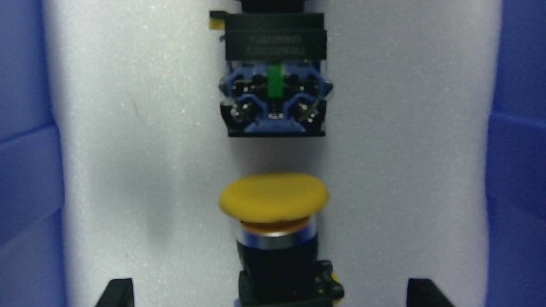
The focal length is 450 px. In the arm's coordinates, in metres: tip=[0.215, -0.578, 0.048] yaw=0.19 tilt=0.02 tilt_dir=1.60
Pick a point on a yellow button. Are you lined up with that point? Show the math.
Yellow button: at (263, 198)
Spot straight below the gripper: (274, 287)
Offset right in the image ~ -0.004 m
Offset up in the image ~ 0.032 m
Image right, in the arm's axes = (cos(yaw), sin(yaw)) = (cos(0.19), sin(0.19)) = (0.982, 0.189)
Image up, in the arm's axes = (-sin(yaw), cos(yaw)) = (-0.189, 0.982)
Move = offset right * image right + offset up * image up = -0.004 * (0.982, 0.189) + 0.032 * (-0.189, 0.982) = (-0.010, 0.031) m
Goal = tip + move = (0.215, -0.578) + (-0.010, 0.031) = (0.205, -0.547) m
Length of the move = sqrt((-0.010)**2 + 0.031**2) = 0.033 m
Lined up (within 0.02 m)? 0.033 >= 0.02, so no
